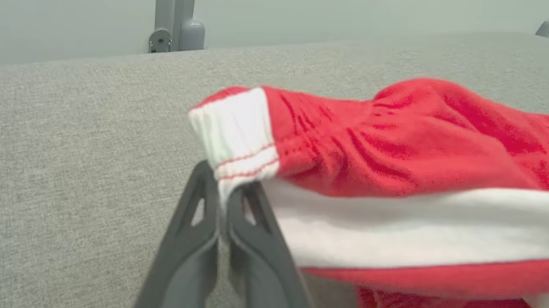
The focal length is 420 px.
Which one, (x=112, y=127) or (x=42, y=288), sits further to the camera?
(x=112, y=127)

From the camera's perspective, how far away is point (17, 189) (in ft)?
0.629

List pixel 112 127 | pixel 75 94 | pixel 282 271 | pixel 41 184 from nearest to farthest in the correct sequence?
pixel 282 271, pixel 41 184, pixel 112 127, pixel 75 94

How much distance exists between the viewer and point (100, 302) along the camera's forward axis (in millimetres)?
163

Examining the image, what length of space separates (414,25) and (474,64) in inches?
19.72

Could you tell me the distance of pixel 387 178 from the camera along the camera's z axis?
0.102m

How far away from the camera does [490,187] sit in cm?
12.0

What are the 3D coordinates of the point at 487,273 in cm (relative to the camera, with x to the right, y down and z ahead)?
(5.8, 3.3, 12.3)

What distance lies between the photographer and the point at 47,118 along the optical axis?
0.239 metres

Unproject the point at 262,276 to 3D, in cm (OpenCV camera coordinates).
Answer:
(-0.2, 2.1, 7.0)

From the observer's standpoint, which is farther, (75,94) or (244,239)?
(75,94)

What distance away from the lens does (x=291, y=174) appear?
9.7cm

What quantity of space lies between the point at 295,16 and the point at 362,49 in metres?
0.354

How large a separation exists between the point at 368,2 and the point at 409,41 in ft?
1.243

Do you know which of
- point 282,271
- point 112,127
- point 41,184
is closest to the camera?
point 282,271

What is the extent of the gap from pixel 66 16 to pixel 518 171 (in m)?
0.572

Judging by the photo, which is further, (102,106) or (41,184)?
(102,106)

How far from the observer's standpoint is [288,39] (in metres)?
0.770

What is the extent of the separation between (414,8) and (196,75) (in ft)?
2.257

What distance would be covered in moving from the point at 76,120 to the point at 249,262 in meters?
0.209

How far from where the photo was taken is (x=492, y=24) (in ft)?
3.379

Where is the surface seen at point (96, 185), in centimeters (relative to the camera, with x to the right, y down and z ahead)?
(-9.3, 1.7, 20.6)

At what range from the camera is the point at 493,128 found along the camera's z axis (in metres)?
0.176
